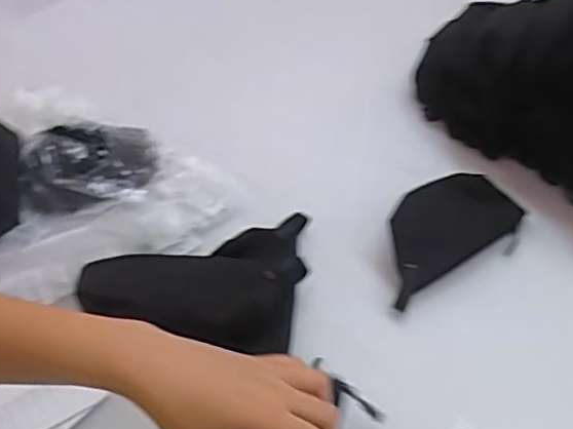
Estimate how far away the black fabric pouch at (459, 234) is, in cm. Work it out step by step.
Edges: (394, 304), (525, 213)
Physical span ≈ 18.0 cm
Span in pixels = √((525 - 394)² + (304 - 213)²) = 160 px
Focal length ≈ 620 px
Depth = focal length × physical span / span in pixels = 620 × 18.0 / 160 = 69.8 cm
